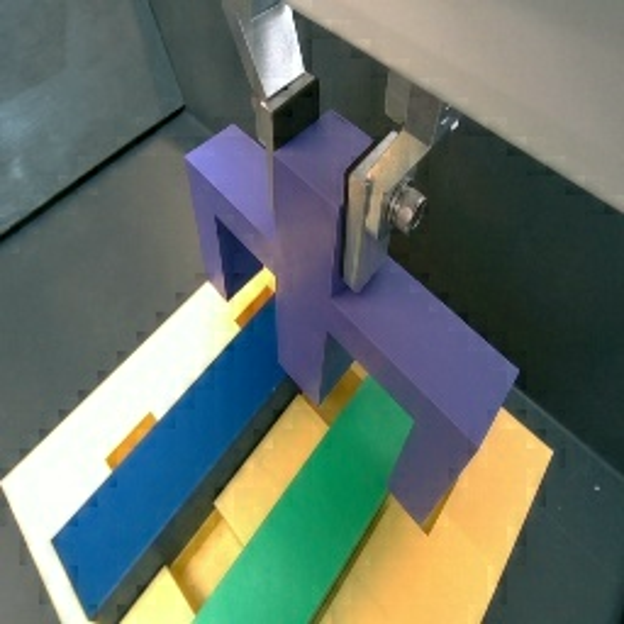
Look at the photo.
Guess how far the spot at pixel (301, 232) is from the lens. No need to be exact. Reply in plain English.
The distance from the camera to the spot at pixel (301, 232) is 14 cm.
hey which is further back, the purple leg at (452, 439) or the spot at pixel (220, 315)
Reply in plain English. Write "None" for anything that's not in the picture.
Of the purple leg at (452, 439) and the spot at pixel (220, 315), the more remote from the camera is the spot at pixel (220, 315).
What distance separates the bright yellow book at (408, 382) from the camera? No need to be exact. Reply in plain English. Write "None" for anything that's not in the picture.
None
